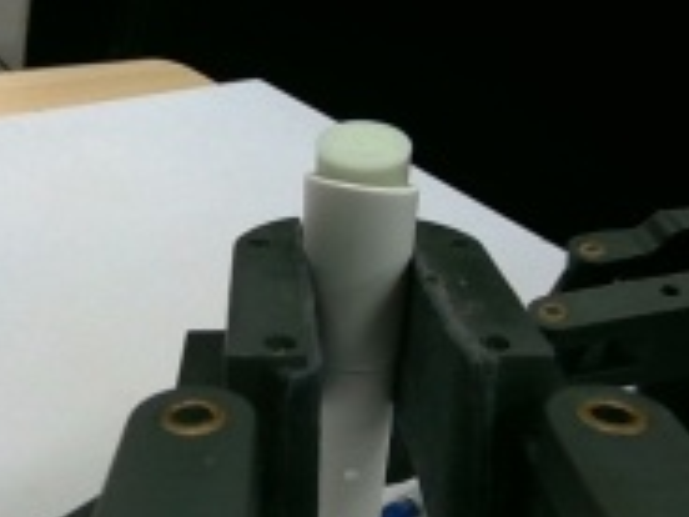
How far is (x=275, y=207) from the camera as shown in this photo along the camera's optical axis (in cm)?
44.9

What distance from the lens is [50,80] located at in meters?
0.557

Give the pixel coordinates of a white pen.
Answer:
(353, 271)

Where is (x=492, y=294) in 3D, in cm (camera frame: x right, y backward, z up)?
(1.5, -8.6, -0.4)

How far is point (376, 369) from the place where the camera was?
9.7cm

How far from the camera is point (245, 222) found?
0.425 metres

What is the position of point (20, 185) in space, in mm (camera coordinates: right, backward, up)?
(-161, -390, 36)

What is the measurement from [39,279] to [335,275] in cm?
27.2

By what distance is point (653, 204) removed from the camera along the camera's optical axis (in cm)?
109.1

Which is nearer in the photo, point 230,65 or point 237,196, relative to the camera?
point 237,196

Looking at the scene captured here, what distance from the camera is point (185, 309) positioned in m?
0.347

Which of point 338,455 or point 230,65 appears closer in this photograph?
point 338,455

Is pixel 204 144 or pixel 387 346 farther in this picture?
pixel 204 144

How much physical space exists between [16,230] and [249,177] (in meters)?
0.151

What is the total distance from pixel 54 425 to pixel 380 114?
105.2cm

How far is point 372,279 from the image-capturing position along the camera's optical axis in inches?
3.62

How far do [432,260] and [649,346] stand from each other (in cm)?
9.6

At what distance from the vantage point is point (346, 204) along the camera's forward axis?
0.090 m
